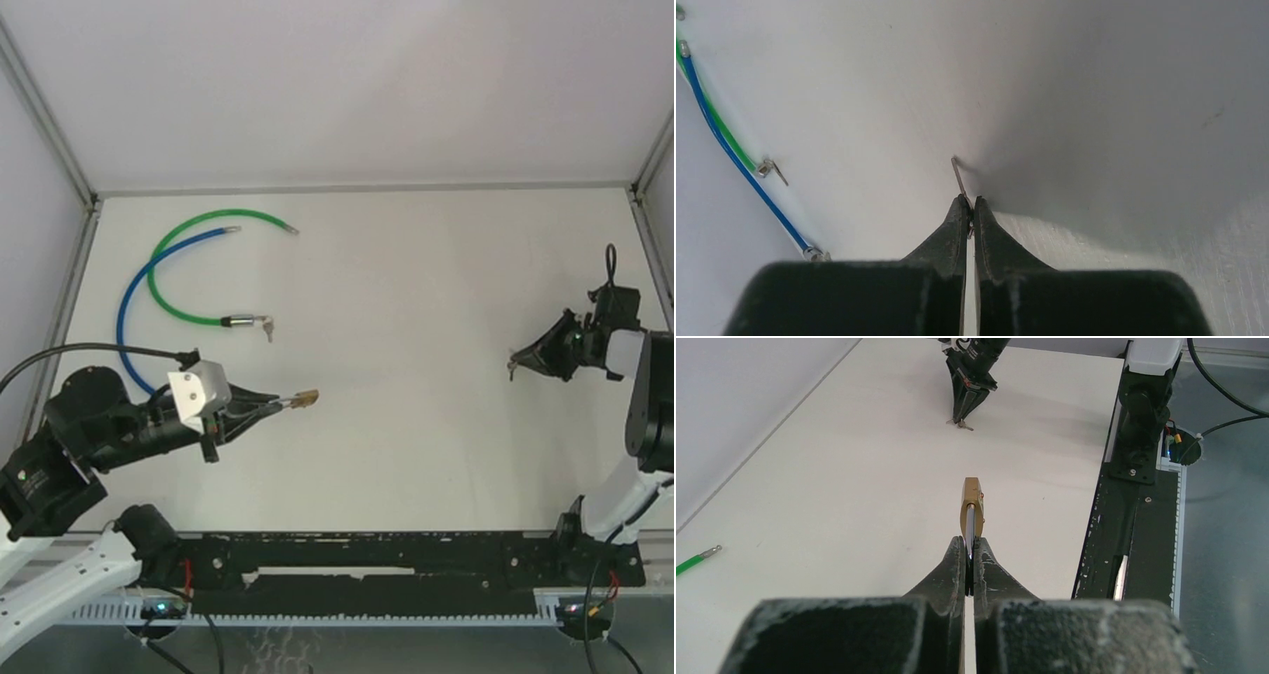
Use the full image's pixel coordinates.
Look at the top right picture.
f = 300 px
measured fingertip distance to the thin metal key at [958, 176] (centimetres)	1.5
